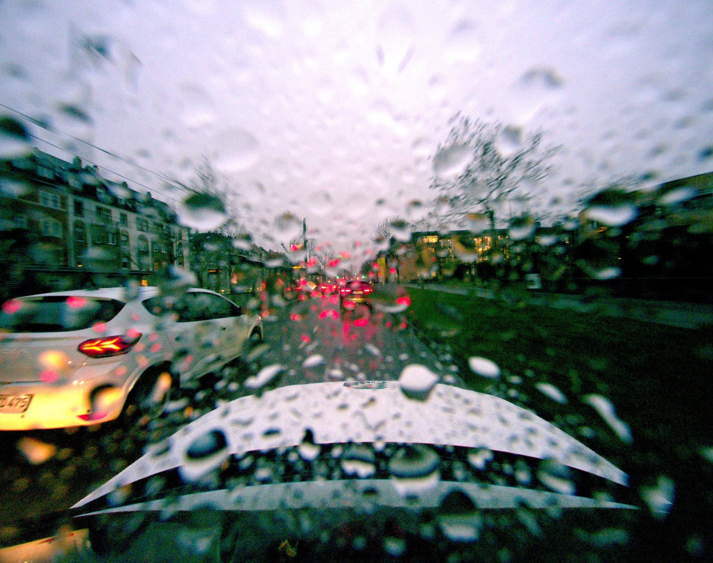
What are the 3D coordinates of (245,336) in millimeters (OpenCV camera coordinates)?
(-2089, 1005, 4807)

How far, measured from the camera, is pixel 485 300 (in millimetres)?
13221

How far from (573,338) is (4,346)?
788cm

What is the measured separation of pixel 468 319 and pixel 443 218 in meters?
7.06

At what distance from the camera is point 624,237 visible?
1722cm

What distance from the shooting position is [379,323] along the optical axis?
507 inches

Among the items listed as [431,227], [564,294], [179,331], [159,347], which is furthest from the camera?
[431,227]

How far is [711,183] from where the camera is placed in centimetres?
1307

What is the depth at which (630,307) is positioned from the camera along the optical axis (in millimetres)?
9243

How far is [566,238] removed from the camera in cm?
2368

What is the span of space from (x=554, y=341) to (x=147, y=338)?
662 centimetres

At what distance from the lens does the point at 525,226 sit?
1050 inches

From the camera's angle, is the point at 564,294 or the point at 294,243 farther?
the point at 294,243

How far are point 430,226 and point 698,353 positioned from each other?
68.6ft

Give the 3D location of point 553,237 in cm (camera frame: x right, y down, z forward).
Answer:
(1706, -370, 2369)

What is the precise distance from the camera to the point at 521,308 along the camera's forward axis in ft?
32.4

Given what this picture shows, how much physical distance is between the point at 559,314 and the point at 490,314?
1905 millimetres

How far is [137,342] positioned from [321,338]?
15.3 feet

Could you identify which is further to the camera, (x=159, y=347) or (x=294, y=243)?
(x=294, y=243)

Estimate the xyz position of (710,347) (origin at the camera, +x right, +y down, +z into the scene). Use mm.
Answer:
(5957, 1132, 4552)

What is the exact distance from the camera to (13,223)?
29404mm

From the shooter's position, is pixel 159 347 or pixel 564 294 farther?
pixel 564 294

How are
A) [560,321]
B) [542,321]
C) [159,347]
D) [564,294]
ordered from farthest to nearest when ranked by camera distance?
[564,294] → [542,321] → [560,321] → [159,347]
